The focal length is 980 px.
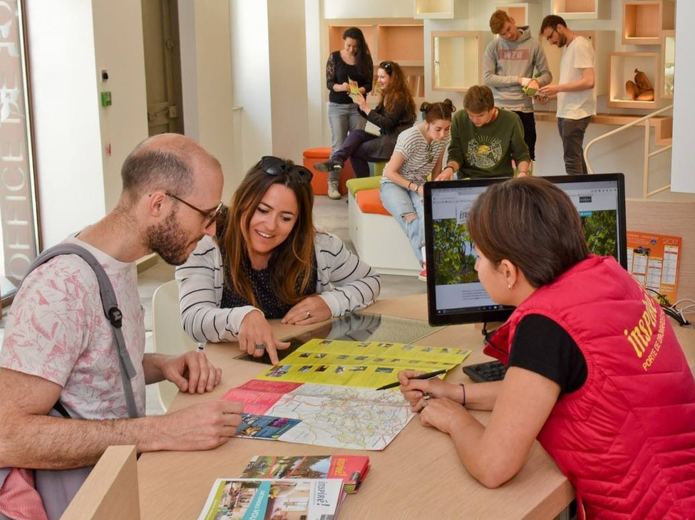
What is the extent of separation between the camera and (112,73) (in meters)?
6.56

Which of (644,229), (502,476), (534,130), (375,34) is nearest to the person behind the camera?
(502,476)

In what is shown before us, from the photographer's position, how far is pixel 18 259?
631 centimetres

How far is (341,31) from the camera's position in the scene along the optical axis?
11226 mm

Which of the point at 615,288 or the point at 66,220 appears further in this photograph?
the point at 66,220

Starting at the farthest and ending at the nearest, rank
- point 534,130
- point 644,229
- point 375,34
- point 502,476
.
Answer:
point 375,34, point 534,130, point 644,229, point 502,476

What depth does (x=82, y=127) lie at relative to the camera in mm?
6368

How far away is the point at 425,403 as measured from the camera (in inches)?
82.1

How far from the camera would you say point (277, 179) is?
2.75m

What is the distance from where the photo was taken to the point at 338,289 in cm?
291

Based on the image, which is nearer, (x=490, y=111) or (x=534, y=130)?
(x=490, y=111)

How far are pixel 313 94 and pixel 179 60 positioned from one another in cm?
329

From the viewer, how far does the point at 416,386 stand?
2.14m

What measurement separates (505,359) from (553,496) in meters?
0.51

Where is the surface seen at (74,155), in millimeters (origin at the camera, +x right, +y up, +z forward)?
(-1799, 688, 6419)

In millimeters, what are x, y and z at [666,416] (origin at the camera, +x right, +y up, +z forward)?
(574, -282, 1760)

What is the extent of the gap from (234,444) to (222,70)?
715 cm

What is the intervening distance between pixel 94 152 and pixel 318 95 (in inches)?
204

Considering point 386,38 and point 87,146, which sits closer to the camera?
point 87,146

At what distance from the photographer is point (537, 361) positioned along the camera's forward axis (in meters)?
1.71

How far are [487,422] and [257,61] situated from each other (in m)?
8.54

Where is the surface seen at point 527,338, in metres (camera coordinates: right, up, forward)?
(0.32, -0.14, 1.74)

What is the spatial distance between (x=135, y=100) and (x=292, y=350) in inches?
190
